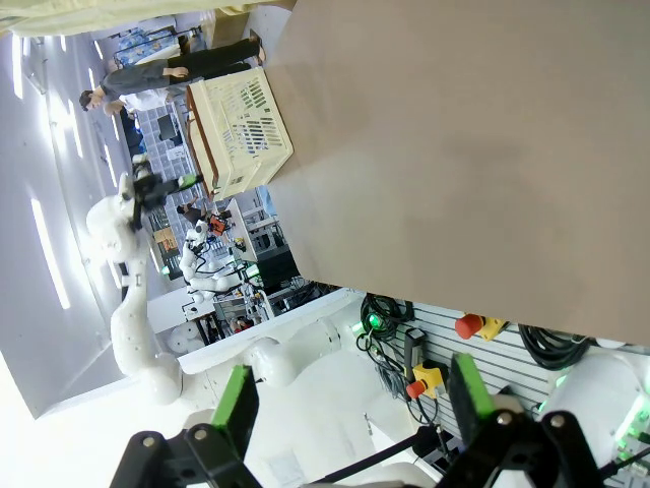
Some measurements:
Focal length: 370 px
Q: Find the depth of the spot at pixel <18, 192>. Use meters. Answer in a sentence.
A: The spot at pixel <18, 192> appears at a camera distance of 1.943 meters.
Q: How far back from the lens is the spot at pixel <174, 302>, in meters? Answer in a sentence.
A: The spot at pixel <174, 302> is at a depth of 3.942 meters.
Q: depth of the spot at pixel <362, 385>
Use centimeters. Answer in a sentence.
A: The spot at pixel <362, 385> is at a depth of 186.5 centimeters.
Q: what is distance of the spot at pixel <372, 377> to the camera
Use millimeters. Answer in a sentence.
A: The estimated depth of the spot at pixel <372, 377> from the camera is 1876 millimeters.
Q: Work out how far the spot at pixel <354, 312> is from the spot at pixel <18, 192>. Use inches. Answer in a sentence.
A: Going straight from the spot at pixel <354, 312> to the spot at pixel <18, 192> covers 100.0 inches.
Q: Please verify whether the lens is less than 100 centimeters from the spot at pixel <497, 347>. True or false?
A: True.
